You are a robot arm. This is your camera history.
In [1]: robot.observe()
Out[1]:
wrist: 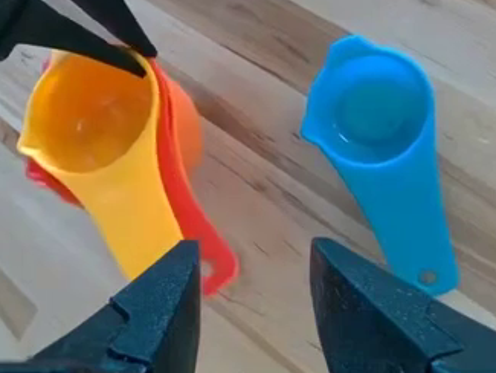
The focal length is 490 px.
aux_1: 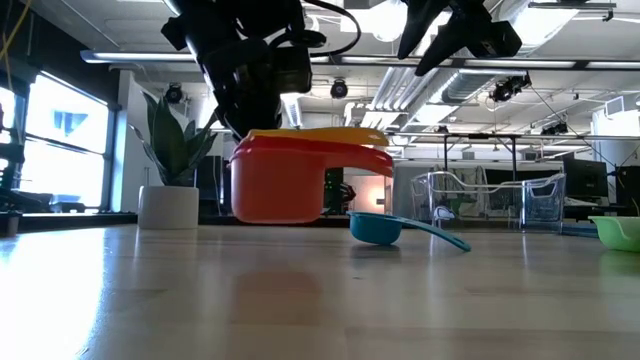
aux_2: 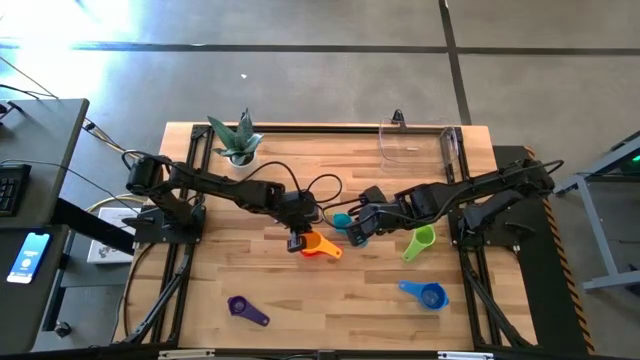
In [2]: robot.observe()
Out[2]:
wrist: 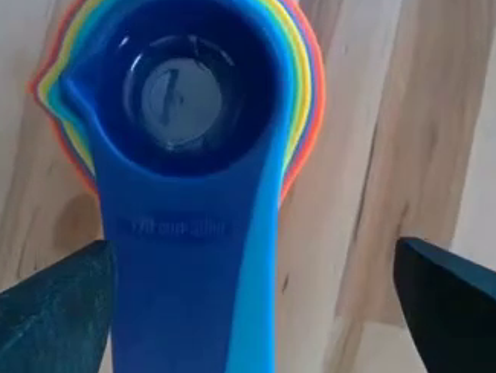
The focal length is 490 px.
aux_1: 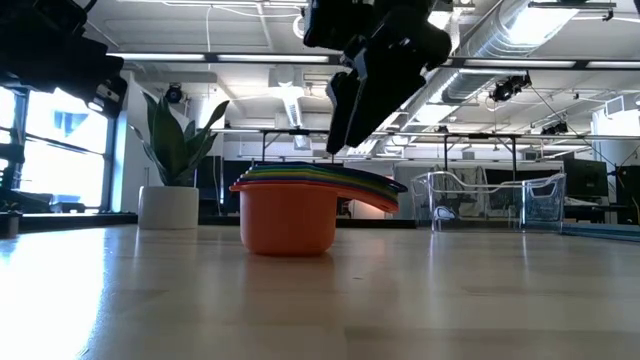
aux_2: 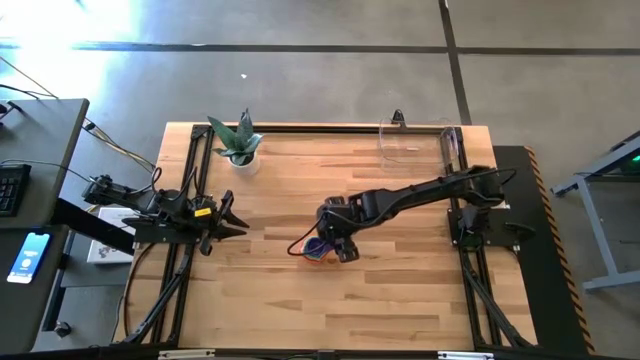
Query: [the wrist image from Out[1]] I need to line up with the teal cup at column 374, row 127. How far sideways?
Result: Close to 7.1 cm right.
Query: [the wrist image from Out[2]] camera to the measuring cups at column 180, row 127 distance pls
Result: Estimated at 14.3 cm.
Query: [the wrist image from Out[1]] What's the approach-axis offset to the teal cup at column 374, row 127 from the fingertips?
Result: 15.3 cm from the fingertips.
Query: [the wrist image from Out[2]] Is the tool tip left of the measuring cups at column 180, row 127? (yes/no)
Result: no
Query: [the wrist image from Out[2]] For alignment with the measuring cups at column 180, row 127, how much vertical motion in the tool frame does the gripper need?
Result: Around 1.9 cm up, I think.
